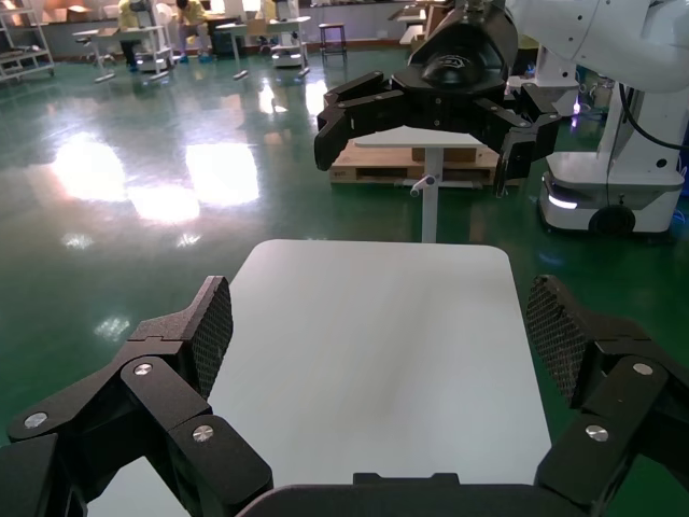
Find the distance between pixel <226, 95> and the camera. Report lengths in m. No need to be exact. Tell me briefly.
Answer: In this image, the depth of pixel <226, 95> is roughly 4.5m.
Depth reading at pixel <240, 203> in m? No need to be exact. Tell me briefly.
Answer: Along the camera's viewing axis, pixel <240, 203> is 2.8m out.
how far is it pixel <627, 380> to pixel <121, 173>
Report lengths in m. No need to be exact. Tell me briefly.
Answer: Measured point to point, pixel <627, 380> and pixel <121, 173> are 3.4m apart.
Depth of pixel <65, 285> from the viewer in m? No need to be exact. Tell me briefly.
Answer: From the lens, pixel <65, 285> is about 2.1m away.
Check which of pixel <378, 381> and pixel <324, 293> is farther from the camera. Tell me briefly.
Answer: In this photo, of pixel <378, 381> and pixel <324, 293>, the more distant one is pixel <324, 293>.
What is the depth value of pixel <121, 173> in m? No need to be exact. Tell me briefly.
Answer: Looking through the camera, pixel <121, 173> is about 3.1m away.
